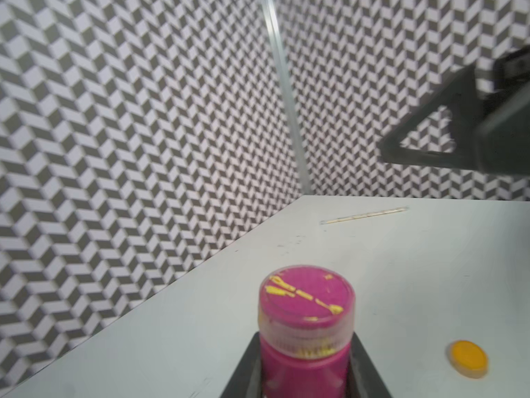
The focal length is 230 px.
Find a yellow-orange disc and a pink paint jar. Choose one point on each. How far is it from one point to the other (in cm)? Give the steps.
Yellow-orange disc: pixel (467, 358), depth ~ 23.4 cm
Pink paint jar: pixel (306, 296), depth ~ 7.6 cm
Gap across the image ~ 20.7 cm
Depth gap = 23.4 - 7.6 = 15.8 cm
Straight-line distance = sqrt(gap across the image**2 + depth gap**2) = sqrt(20.7**2 + 15.8**2) = 26.0 cm
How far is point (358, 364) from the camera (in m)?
0.07
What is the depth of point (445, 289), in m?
0.33
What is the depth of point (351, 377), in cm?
7.4
